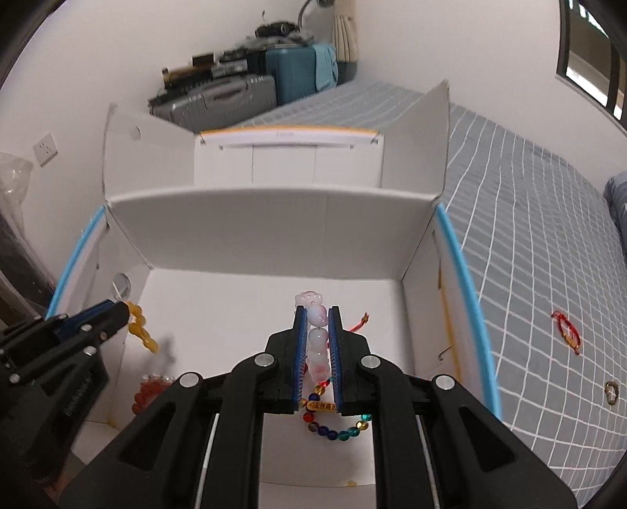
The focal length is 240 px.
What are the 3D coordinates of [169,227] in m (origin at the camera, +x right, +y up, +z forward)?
(-0.153, 0.028, 0.210)

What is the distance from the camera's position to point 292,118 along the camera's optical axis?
0.672 meters

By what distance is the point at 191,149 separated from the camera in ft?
1.196

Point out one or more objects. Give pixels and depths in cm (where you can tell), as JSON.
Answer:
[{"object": "white box", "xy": [274, 235], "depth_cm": 21.9}, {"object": "pink bead bracelet", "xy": [316, 337]}]

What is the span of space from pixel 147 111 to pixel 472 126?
124.4 cm

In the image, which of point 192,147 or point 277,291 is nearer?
point 277,291

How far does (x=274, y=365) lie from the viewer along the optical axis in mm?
73

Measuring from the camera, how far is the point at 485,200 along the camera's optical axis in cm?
43.1

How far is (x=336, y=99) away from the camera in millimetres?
805

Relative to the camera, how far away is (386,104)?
787 mm

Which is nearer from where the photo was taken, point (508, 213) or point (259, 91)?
point (508, 213)

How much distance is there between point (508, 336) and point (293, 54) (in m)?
1.067

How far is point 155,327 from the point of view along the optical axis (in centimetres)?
22.1

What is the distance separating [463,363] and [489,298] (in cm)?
19.1

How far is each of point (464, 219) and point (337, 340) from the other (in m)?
0.389

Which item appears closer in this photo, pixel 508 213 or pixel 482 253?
pixel 482 253

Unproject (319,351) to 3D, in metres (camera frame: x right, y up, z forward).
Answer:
(0.000, -0.048, 0.114)

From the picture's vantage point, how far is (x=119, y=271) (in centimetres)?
20.6
